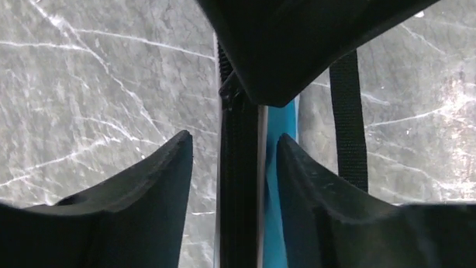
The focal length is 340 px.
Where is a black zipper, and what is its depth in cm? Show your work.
Pixel: (239, 137)
Edges: (219, 166), (257, 166)
Apparent size = 257 − 219 = 38 px
Real size ≈ 1.3 cm
Distance from the camera = focal length × real size ÷ apparent size = 340 × 1.3 ÷ 38 = 11.6 cm
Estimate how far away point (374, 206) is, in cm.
7.1
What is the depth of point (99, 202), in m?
0.072
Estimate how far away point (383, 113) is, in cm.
30.2
